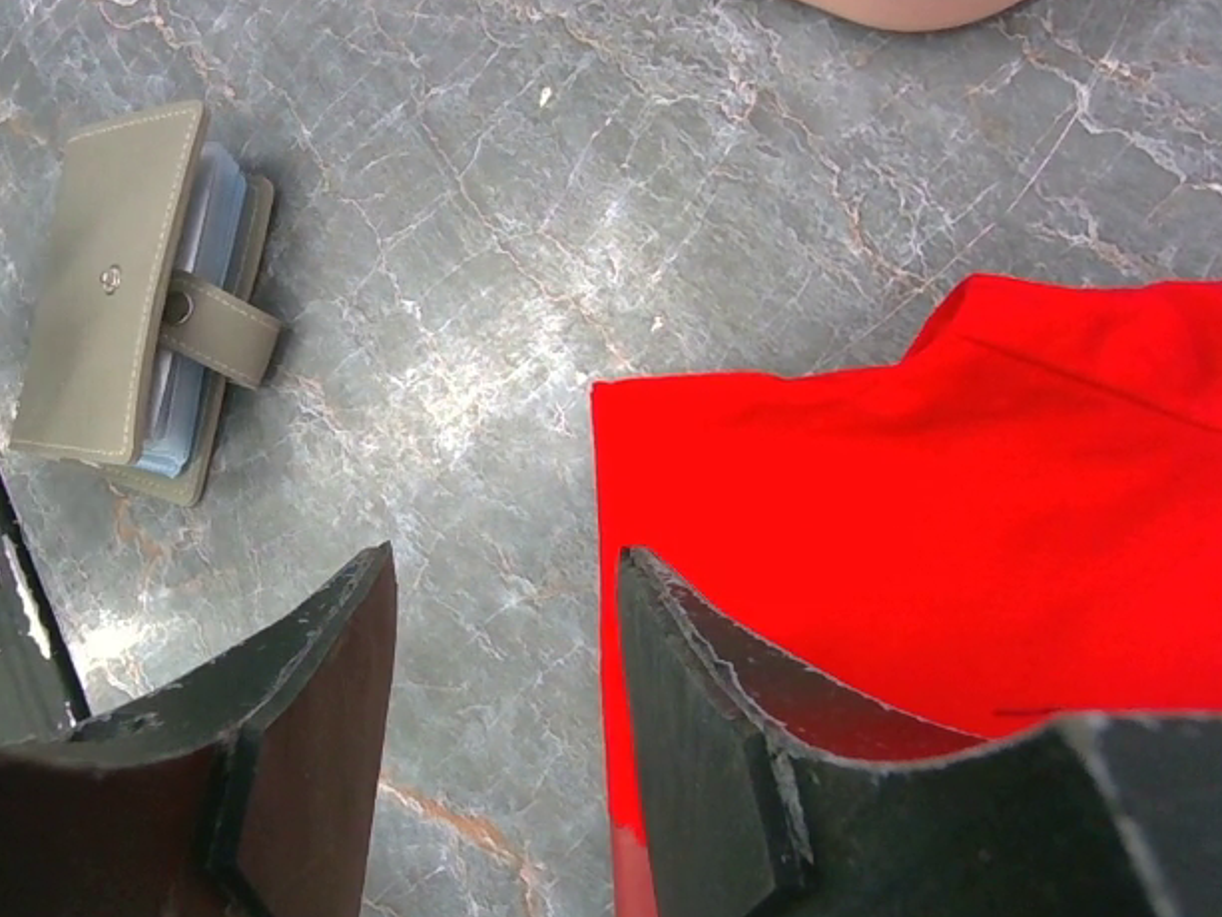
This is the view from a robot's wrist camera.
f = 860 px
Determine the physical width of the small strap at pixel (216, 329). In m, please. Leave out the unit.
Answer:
0.021
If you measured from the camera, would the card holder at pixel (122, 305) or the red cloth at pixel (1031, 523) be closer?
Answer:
red cloth
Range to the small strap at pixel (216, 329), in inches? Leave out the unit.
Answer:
9.6
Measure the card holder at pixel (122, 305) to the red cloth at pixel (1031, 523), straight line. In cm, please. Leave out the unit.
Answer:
23.1
